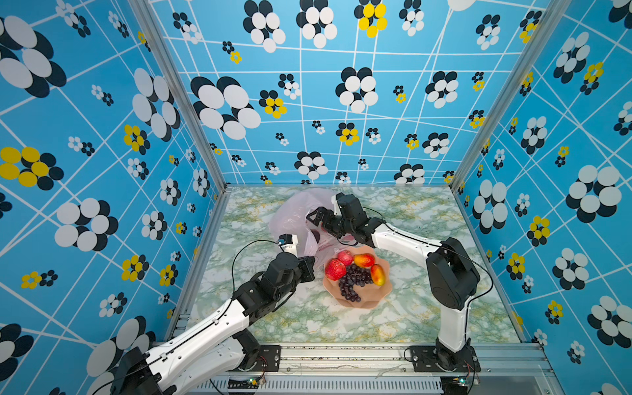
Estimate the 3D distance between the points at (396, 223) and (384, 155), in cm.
32.3
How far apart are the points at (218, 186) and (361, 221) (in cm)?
83.5
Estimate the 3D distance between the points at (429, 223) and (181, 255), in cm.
103.7
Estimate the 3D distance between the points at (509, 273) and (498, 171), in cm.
39.7
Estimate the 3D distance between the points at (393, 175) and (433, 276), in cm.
78.4
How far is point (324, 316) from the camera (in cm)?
83.6
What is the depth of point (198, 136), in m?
1.015
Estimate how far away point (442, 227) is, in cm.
106.6
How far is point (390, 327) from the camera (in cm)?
81.5
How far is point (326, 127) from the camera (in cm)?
103.0
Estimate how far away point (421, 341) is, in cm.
78.8
